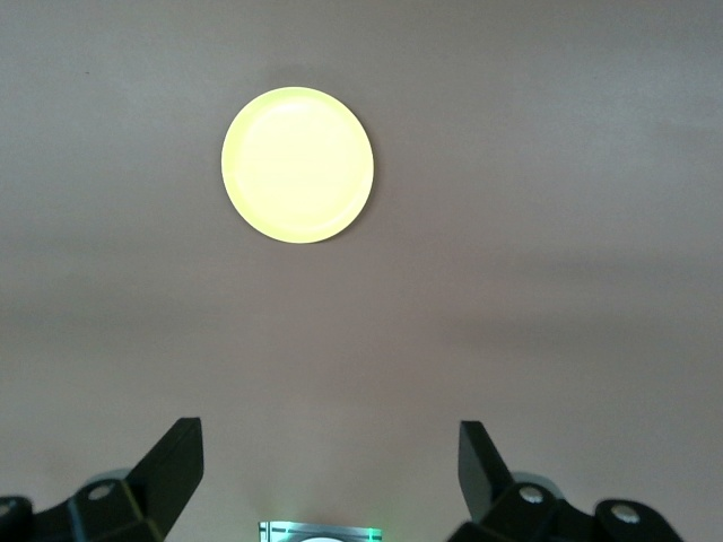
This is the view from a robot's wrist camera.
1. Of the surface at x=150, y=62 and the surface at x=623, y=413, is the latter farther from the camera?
yep
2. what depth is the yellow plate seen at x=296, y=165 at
The yellow plate seen at x=296, y=165 sits about 21.3 inches away.
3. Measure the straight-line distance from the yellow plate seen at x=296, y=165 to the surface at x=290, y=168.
Around 0.3 inches.
